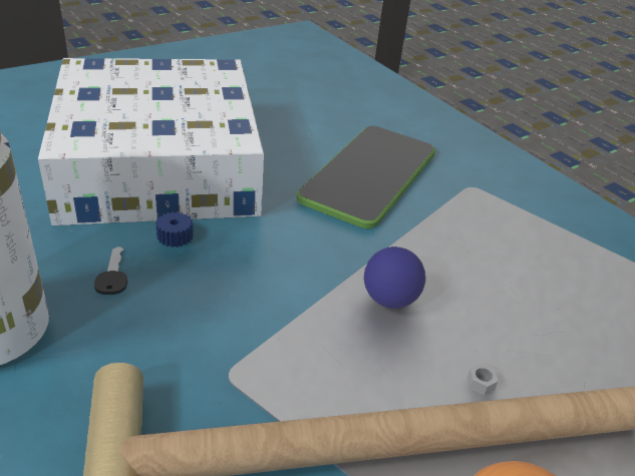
Between point (138,211) and the ball located at (394,277), the object deeper in the scene is point (138,211).
The distance from the phone located at (366,176) to the box located at (150,141) is 19 cm.
In this image, the depth of the box located at (150,141) is roughly 50 cm.
